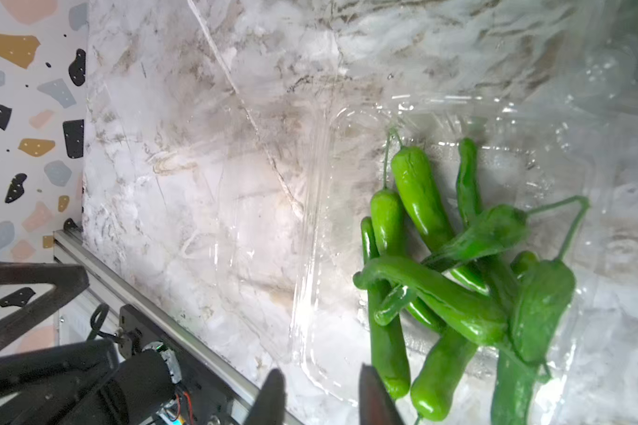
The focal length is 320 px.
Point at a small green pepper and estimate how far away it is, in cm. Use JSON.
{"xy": [468, 312], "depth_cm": 13.3}
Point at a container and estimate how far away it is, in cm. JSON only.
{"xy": [547, 154], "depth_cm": 17.4}
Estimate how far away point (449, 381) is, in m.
0.17
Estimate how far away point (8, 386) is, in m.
0.12
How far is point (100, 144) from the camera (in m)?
0.41
